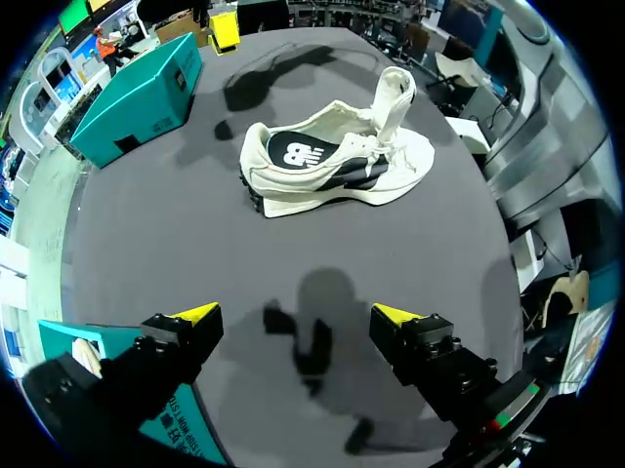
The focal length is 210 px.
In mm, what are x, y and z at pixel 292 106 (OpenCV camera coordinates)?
(-27, -250, 352)

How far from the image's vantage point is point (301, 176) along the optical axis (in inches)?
8.37

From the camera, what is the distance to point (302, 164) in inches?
9.32

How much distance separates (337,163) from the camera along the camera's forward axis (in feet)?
0.674

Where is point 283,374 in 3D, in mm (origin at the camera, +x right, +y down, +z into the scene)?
(-28, 179, 216)

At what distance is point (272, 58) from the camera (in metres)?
0.433

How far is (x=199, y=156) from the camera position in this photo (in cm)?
31.6

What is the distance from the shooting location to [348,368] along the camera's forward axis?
8.64 inches

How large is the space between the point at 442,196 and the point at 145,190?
0.534m

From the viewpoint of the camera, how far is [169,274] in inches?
9.95

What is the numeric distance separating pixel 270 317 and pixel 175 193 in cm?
25.1

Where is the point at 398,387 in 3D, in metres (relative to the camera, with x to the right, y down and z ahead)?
(0.129, 0.215, 0.206)

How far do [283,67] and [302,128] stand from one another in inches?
14.20

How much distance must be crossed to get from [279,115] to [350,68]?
0.283 metres

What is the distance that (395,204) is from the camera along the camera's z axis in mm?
287

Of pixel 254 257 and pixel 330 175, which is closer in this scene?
pixel 330 175

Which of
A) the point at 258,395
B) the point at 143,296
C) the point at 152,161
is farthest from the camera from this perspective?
the point at 152,161

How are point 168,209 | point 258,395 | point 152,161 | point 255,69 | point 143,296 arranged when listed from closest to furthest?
point 258,395 < point 143,296 < point 168,209 < point 152,161 < point 255,69

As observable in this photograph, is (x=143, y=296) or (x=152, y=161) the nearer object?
(x=143, y=296)

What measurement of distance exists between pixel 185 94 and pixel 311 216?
1.400 ft

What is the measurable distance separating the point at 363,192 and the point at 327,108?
0.119 metres

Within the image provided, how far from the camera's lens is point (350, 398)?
205 mm

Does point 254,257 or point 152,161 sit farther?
point 152,161
